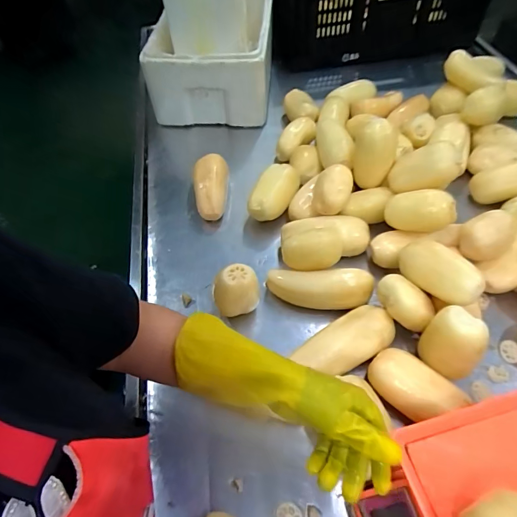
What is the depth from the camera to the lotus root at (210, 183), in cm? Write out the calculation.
Edges: (211, 153), (211, 221)
Real size parallel to the image plane ≈ 14.8 cm
Size in pixels = 221 - 153 = 68 px
Focal length ≈ 360 px
Distance from the camera = focal length · real size / size in pixels = 360 · 14.8 / 68 = 78.4 cm
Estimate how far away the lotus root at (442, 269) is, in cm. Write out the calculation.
Edges: (403, 248), (480, 296)
Real size parallel to the image plane ≈ 14.8 cm
Size in pixels = √((480 - 403)² + (296 - 248)²) = 91 px
Distance from the camera = focal length · real size / size in pixels = 360 · 14.8 / 91 = 58.5 cm
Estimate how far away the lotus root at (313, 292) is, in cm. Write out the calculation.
Edges: (266, 285), (374, 285)
Real size parallel to the image plane ≈ 18.7 cm
Size in pixels = 374 - 266 = 108 px
Distance from the camera = focal length · real size / size in pixels = 360 · 18.7 / 108 = 62.3 cm
